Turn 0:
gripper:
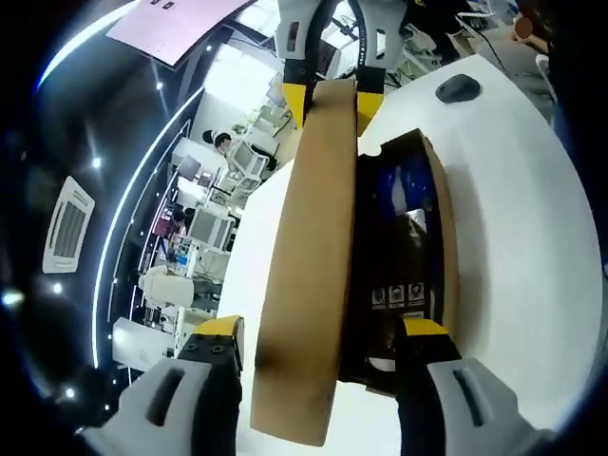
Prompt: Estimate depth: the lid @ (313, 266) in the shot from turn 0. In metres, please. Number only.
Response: 0.10

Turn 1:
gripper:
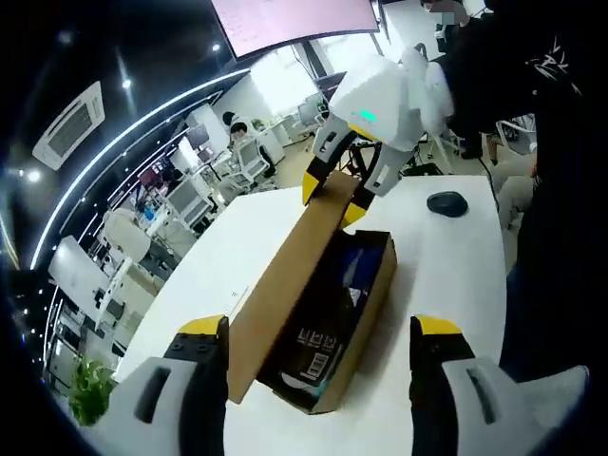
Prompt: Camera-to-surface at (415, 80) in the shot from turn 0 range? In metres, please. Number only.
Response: 0.35

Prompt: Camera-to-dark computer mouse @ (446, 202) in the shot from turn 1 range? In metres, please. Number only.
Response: 0.37

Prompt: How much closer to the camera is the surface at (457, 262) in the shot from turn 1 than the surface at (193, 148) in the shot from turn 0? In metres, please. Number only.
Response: 4.79

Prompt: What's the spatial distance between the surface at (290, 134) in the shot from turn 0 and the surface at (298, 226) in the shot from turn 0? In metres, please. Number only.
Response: 4.08

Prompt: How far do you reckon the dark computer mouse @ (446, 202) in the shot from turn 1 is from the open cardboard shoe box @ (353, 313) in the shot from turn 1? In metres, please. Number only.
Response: 0.31

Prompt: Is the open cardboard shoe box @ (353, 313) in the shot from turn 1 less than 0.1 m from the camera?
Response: No.

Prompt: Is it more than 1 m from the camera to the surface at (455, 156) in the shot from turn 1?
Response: Yes.

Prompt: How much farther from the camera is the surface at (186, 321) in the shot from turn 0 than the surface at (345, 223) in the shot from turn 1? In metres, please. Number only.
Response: 2.07

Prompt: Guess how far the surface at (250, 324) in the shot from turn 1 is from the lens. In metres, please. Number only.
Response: 0.15

